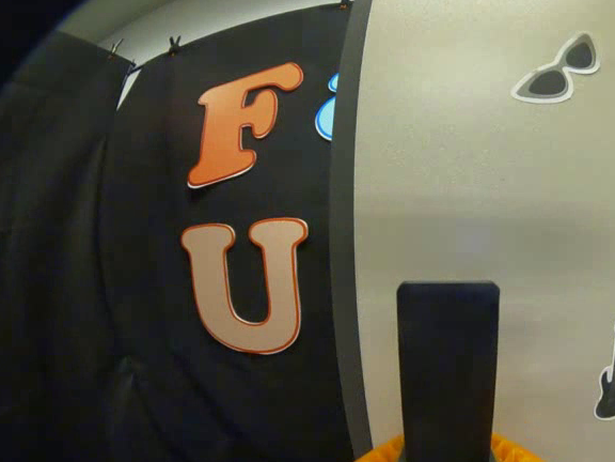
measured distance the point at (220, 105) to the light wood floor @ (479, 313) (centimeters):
Can't see any light wood floor
farther one between the point at (461, 393) and the point at (322, 345):
point at (322, 345)
guitar (x, y):
(614, 369)
